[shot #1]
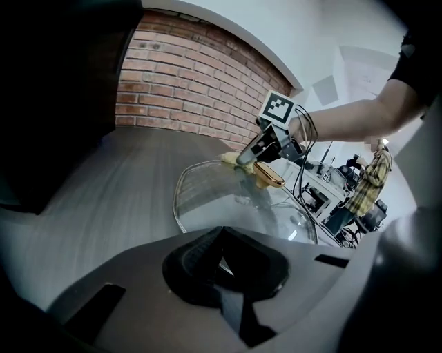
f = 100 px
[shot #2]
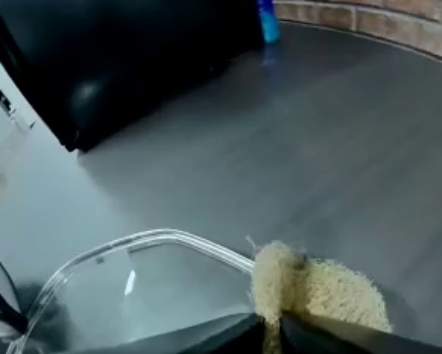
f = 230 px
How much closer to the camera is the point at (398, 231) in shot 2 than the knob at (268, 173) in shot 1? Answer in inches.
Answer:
1.8
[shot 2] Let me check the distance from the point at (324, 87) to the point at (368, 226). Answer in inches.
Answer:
8.3
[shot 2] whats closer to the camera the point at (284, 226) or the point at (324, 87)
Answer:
point at (284, 226)
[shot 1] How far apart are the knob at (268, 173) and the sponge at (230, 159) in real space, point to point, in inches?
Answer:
5.4
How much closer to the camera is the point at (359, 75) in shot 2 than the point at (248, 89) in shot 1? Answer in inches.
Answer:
12.2
